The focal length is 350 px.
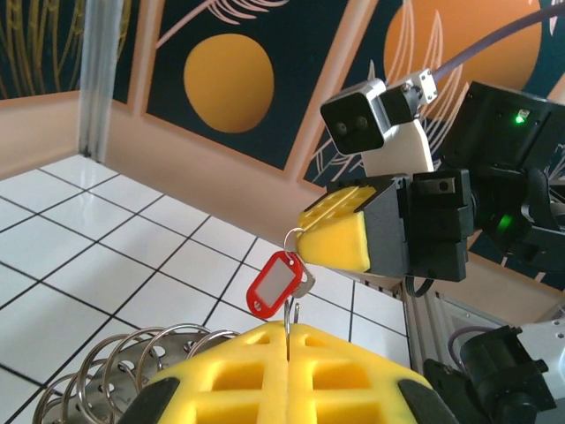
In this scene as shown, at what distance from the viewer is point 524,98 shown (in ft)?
0.778

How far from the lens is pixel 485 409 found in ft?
1.274

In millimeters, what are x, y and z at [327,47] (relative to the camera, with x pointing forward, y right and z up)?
(592, 79, 284)

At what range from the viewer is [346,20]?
56.9 centimetres

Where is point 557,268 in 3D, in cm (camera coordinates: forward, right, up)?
(27.0, 21.7, -4.2)

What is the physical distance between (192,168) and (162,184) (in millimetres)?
83

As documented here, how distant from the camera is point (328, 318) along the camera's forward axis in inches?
21.49

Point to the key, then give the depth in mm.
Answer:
(272, 282), 187 mm

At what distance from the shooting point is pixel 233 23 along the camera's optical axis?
608 millimetres

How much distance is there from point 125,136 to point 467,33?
66.6 centimetres

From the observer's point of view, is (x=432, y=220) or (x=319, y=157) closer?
(x=432, y=220)

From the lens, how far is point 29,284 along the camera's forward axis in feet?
1.357

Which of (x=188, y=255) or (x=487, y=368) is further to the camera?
(x=188, y=255)

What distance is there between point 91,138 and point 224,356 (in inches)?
31.32

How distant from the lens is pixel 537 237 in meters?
0.261

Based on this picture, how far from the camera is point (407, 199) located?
224mm

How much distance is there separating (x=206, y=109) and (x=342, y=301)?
1.451ft

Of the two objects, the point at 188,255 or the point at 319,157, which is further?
the point at 319,157
